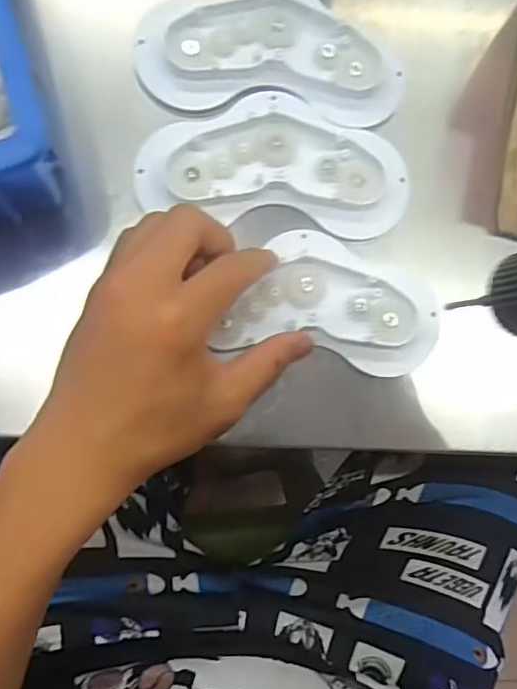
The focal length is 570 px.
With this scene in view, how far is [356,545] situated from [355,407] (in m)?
0.12

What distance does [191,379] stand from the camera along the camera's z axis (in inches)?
9.69

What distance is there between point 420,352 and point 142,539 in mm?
260

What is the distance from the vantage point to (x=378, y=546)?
18.47 inches

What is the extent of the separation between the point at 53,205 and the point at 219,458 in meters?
0.57

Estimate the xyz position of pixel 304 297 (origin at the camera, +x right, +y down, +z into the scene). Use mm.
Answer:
(25, -26, 318)

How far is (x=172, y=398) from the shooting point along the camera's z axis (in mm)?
246

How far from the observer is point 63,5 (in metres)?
0.38

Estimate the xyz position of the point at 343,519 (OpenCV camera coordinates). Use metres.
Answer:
(0.074, 0.153, 0.492)

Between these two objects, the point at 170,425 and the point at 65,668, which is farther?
the point at 65,668

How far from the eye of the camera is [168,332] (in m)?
0.23

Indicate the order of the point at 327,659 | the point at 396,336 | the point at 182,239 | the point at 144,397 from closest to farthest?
the point at 144,397
the point at 182,239
the point at 396,336
the point at 327,659

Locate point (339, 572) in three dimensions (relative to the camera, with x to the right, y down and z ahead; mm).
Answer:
(67, 188, 464)

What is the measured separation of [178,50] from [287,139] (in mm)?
76

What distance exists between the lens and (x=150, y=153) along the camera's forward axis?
0.32 metres

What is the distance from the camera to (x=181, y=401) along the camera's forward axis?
24.8 centimetres

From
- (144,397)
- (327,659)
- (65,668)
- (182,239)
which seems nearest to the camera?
(144,397)

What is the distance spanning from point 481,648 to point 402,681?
7.4 cm

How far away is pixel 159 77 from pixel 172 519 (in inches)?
13.13

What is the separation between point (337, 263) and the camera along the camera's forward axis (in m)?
0.31

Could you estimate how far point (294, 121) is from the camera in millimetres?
325

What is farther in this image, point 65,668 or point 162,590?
point 162,590
